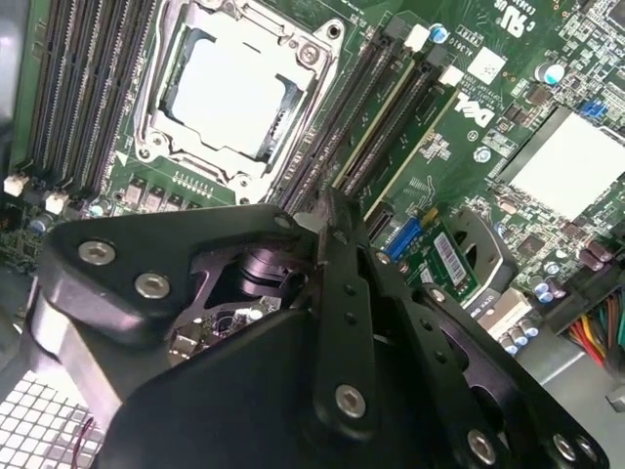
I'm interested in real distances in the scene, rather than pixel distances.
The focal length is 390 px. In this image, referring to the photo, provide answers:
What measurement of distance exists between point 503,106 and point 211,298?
0.522 ft

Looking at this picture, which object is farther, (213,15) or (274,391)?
(213,15)

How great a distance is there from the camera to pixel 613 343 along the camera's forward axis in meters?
0.199

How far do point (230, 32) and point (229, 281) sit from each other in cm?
11.1

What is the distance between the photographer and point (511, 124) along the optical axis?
18.4 centimetres

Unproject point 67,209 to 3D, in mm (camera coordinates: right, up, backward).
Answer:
(-123, 11, -193)

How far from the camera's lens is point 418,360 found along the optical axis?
8.4cm

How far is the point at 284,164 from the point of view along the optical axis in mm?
196

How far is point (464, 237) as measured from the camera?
175 mm

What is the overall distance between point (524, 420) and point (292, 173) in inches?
5.70

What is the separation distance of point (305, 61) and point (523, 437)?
15.4 cm

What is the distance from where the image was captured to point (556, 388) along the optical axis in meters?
0.229

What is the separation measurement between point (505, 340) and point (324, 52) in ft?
0.691

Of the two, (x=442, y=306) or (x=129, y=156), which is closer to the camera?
(x=442, y=306)

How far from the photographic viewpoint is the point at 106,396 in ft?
0.206

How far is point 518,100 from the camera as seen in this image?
0.584 ft

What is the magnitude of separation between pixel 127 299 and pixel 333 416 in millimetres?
40

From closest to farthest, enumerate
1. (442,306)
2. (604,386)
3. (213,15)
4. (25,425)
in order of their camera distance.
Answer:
(442,306), (213,15), (25,425), (604,386)

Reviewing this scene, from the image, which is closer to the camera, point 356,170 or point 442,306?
point 442,306

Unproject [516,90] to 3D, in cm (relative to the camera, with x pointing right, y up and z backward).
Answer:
(9.4, 6.5, -17.6)

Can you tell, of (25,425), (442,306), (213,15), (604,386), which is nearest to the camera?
(442,306)

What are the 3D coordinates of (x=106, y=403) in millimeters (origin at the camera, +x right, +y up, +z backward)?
(-34, -28, -63)

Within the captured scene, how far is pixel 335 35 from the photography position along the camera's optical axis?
166 millimetres
